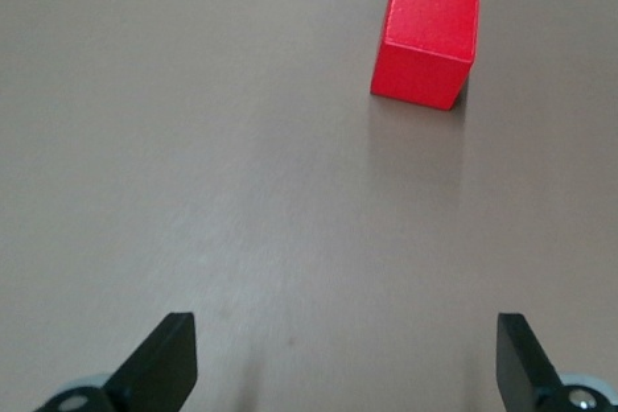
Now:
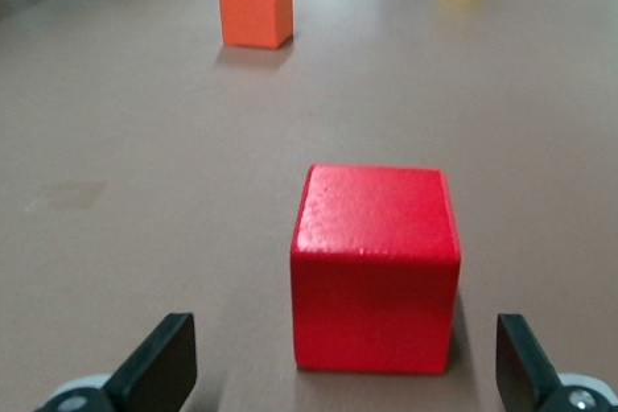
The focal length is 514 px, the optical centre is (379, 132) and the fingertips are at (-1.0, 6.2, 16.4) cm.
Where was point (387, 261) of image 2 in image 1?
[432, 55]
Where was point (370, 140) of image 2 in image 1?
out of view
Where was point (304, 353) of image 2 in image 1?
[376, 87]
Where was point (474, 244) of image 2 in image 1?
[485, 37]
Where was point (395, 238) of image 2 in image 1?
[440, 41]
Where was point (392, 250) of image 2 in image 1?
[437, 49]
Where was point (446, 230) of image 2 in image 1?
[470, 42]
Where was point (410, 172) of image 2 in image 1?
out of view
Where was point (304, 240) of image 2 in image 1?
[388, 34]
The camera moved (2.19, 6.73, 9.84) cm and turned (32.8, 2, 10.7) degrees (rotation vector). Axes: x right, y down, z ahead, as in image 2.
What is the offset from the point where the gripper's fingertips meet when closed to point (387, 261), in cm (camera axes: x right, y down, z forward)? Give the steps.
Match in image 1: (432, 55)
Lens distortion: small
Corrected for the turn = (432, 55) rotated by (-32.8, -2, -10.7) degrees = (430, 354)
Parallax in y = 354 − 261 = 93 px
Pixels from centre = 354 − 132 = 222 px
Depth = (focal length × move down − pixels from centre × move ahead) ÷ parallax = (514 × 6.73 − 222 × 9.84) ÷ 93 = (3459.22 − 2184.48) ÷ 93 = 1274.74 ÷ 93 = 13.7 cm
Right of the camera = (x − centre x) × depth ÷ focal length = (387 − 379) × 13.7 ÷ 514 = 0.2 cm
Down from the camera = (y − centre y) × depth ÷ focal length = (261 − 132) × 13.7 ÷ 514 = 3.4 cm
Offset = (right, down, depth) − fingertips = (0.2, 3.4, 13.7) − (-1.0, 6.2, 16.4) = (1.2, -2.8, -2.7) cm
Between the fingers? no
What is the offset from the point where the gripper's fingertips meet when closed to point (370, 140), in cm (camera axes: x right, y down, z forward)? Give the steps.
Match in image 1: out of view, so can't triangulate
Estimated depth ≈ 29.9 cm
Right of the camera = (x − centre x) × depth ÷ focal length = (370 − 379) × 29.9 ÷ 514 = -0.5 cm
Down from the camera = (y − centre y) × depth ÷ focal length = (140 − 132) × 29.9 ÷ 514 = 0.5 cm
Offset = (right, down, depth) − fingertips = (-0.5, 0.5, 29.9) − (-1.0, 6.2, 16.4) = (0.5, -5.7, 13.5) cm
Between the fingers? no
